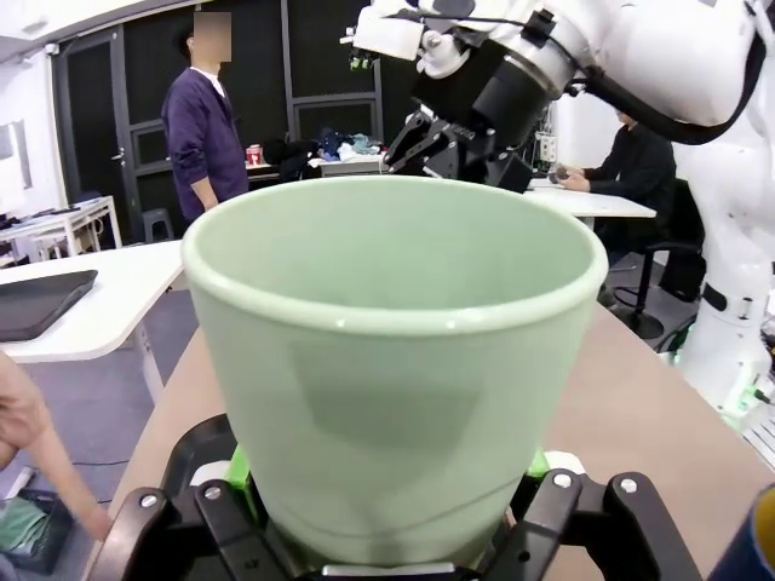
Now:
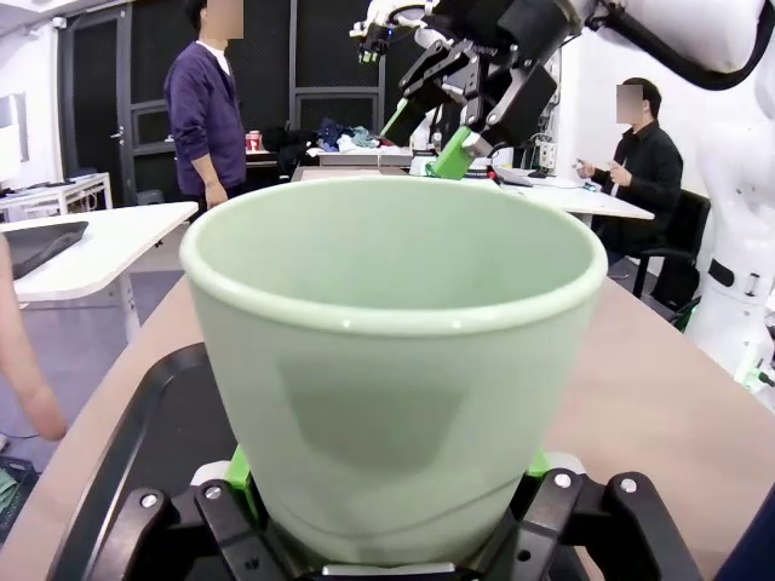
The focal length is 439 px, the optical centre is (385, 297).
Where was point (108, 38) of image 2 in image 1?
[102, 60]
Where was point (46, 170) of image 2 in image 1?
[50, 196]
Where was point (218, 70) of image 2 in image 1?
[213, 93]
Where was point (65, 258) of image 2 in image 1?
[79, 311]
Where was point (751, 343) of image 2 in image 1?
[745, 363]
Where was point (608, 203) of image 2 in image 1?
[609, 204]
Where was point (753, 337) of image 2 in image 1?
[748, 357]
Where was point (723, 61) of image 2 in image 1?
[705, 117]
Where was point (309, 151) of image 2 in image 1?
[310, 162]
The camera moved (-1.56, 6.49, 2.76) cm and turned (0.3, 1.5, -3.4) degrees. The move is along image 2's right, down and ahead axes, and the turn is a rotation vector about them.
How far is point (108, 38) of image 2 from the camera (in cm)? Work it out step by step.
In image 1: (102, 60)
Lens distortion: too large to triangulate
Estimated depth ≈ 323.7 cm
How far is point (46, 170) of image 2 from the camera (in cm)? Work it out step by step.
In image 1: (50, 196)
Lens distortion: too large to triangulate
Estimated depth ≈ 346.6 cm
